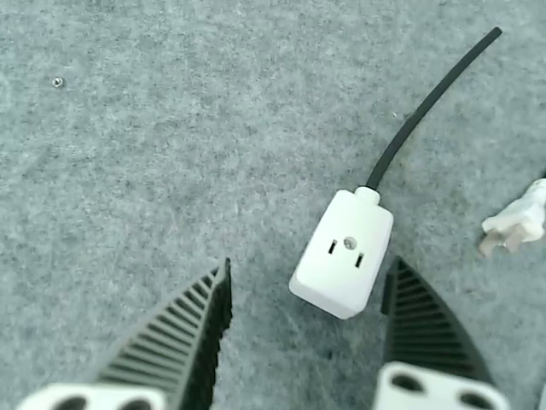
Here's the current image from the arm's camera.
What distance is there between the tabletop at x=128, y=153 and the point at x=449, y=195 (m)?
0.158 m
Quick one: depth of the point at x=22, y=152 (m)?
0.183 m
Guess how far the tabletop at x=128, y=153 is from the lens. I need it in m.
0.186 m
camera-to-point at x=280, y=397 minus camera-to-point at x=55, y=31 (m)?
-0.052 m
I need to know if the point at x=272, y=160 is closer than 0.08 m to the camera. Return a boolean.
false
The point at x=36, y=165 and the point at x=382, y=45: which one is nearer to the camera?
the point at x=36, y=165
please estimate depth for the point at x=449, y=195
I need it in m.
0.190 m
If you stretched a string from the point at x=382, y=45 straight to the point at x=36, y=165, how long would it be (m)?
0.190 m
